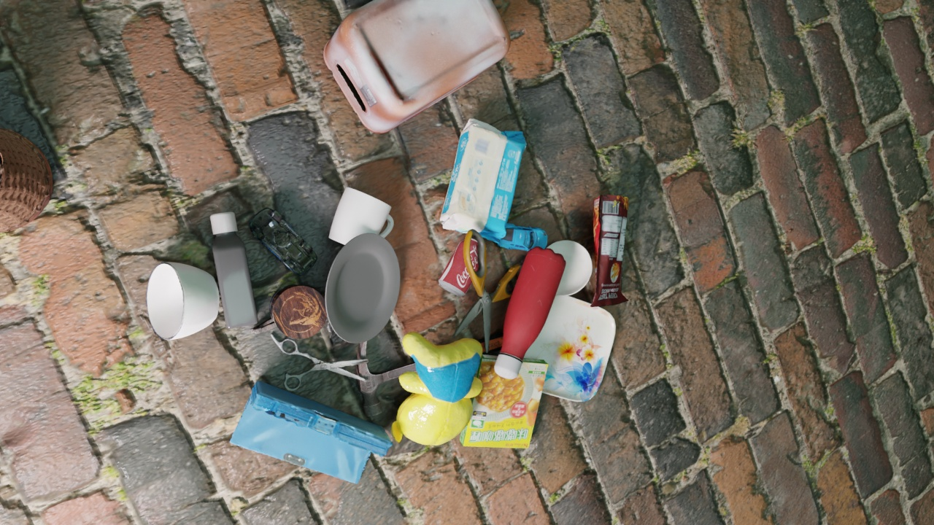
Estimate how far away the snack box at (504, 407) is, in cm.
120.6
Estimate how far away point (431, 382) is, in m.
1.069
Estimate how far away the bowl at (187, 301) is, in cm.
99.6
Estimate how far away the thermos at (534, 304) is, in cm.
117.6
